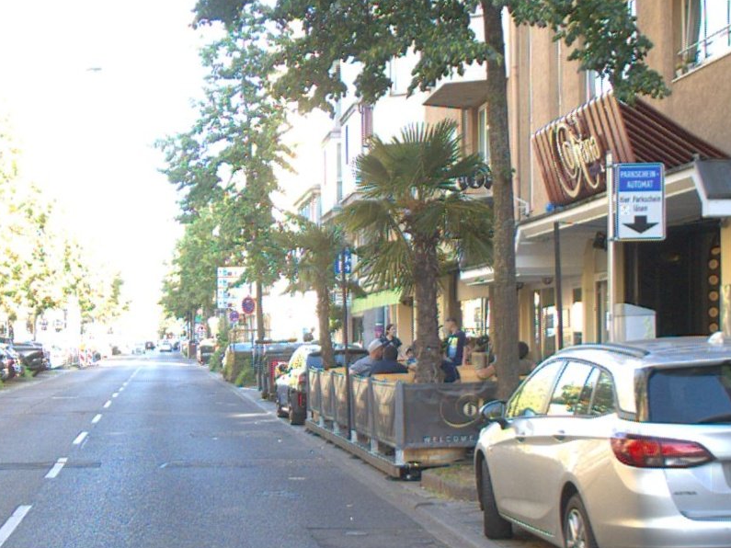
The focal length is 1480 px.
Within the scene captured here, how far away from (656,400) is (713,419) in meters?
0.34

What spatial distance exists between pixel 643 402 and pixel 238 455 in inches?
441

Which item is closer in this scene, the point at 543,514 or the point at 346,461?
the point at 543,514

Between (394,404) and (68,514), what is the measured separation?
209 inches

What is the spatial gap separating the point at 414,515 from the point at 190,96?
39.3 meters

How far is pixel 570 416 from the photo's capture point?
9.79 meters

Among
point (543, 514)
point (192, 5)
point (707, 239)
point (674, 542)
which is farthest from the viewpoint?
point (707, 239)

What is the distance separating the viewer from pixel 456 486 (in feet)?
47.4

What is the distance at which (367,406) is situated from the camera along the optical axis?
1919 cm

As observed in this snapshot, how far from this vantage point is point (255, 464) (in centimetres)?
1827

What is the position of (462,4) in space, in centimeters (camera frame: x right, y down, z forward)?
(88, -236, 1399)

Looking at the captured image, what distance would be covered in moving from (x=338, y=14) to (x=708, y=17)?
6.81 meters

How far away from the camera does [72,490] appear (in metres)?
14.8

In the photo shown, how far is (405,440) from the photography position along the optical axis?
1672cm

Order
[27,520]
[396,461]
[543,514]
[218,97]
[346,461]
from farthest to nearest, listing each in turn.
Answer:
[218,97] → [346,461] → [396,461] → [27,520] → [543,514]

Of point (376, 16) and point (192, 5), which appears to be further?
point (376, 16)

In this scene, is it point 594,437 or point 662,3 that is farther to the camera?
point 662,3

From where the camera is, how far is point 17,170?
2445 inches

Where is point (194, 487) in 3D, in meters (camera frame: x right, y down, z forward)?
(-1.78, 2.12, 15.31)

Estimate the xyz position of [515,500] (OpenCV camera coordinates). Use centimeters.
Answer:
(110, 160, 1113)

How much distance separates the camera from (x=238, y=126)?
5084 cm

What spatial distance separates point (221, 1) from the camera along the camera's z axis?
15.8 metres

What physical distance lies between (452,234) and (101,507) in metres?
6.04
